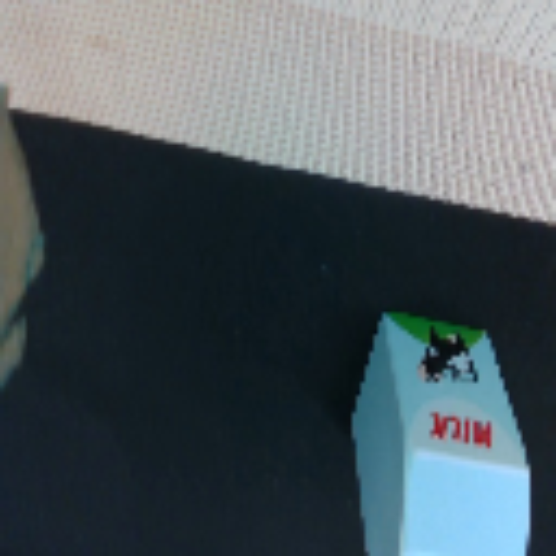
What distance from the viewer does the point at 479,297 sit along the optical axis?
0.241 metres

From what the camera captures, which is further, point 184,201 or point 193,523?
point 193,523

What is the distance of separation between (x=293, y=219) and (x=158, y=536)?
17.7cm

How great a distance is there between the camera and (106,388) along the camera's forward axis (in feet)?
0.863

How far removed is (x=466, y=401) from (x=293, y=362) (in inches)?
3.17

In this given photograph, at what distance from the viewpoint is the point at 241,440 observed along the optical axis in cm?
28.1

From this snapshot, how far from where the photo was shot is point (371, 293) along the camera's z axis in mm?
240

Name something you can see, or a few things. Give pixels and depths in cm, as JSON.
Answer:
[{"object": "pale blue-white carton", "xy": [445, 445], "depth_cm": 20.3}]

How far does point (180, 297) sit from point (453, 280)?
0.403 ft

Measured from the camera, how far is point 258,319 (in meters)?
0.246

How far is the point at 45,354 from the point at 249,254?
10.6 cm

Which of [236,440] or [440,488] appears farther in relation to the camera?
[236,440]

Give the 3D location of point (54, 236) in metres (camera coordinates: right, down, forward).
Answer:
(-0.094, -0.015, 0.225)

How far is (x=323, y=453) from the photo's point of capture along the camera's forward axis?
0.934 feet

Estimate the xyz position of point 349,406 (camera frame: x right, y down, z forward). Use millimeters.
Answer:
(37, 47, 270)

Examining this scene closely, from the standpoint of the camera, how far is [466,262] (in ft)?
0.765

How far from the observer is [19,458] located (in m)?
0.283
